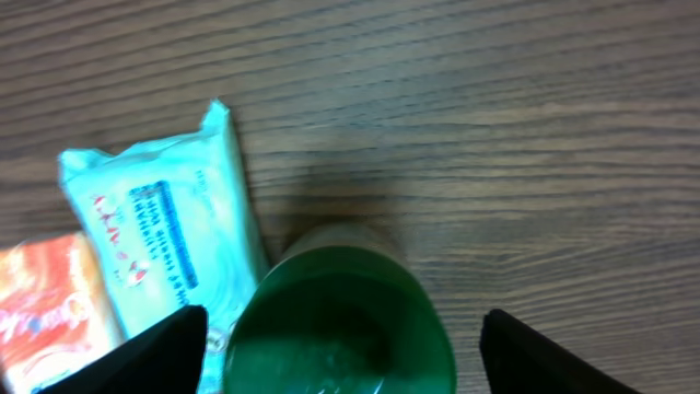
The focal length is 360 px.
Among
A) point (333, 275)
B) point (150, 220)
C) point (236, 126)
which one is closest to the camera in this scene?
point (333, 275)

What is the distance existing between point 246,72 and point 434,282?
5.54 inches

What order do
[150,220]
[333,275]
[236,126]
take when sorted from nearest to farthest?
1. [333,275]
2. [150,220]
3. [236,126]

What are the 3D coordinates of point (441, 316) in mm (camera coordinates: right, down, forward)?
(48, 62, 181)

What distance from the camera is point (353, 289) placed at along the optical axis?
94 millimetres

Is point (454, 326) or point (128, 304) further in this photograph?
point (454, 326)

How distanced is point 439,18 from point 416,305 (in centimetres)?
14.2

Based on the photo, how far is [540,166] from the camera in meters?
0.176

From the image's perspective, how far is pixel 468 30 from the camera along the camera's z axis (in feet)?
0.563

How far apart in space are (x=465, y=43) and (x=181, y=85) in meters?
0.141

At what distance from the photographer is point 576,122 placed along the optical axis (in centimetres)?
17.4

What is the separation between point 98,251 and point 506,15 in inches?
8.64

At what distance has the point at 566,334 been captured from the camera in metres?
0.182

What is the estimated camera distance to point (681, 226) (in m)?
0.178

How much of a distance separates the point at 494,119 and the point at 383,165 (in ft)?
0.195

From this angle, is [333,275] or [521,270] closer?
[333,275]

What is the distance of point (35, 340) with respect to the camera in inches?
6.10

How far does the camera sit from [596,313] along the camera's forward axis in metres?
0.181

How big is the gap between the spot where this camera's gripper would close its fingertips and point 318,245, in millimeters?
33

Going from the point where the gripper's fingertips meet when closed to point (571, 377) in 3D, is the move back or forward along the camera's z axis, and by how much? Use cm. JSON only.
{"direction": "back", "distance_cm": 3.5}

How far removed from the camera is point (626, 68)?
0.173 meters

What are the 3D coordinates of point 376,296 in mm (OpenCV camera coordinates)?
(8, 27, 94)

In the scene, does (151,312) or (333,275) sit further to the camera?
(151,312)

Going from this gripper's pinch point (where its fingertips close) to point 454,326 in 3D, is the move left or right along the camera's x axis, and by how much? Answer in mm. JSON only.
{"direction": "right", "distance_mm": 55}

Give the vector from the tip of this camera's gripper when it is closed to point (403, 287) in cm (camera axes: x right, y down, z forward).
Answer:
(1.5, -1.0, 0.0)

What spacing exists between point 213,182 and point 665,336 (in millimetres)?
237

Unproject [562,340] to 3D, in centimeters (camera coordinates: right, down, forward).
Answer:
(11.2, 7.5, 18.2)
